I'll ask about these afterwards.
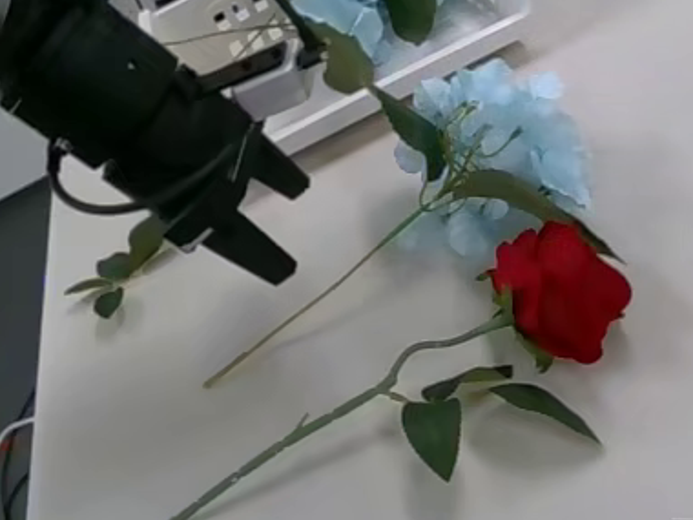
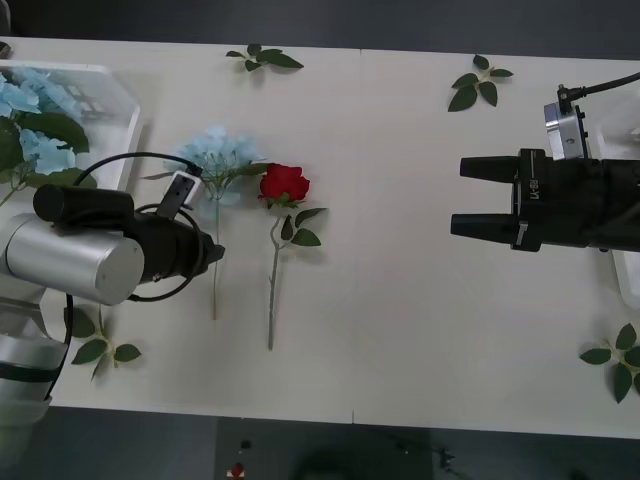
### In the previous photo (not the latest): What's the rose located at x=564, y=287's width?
About 7.3 centimetres.

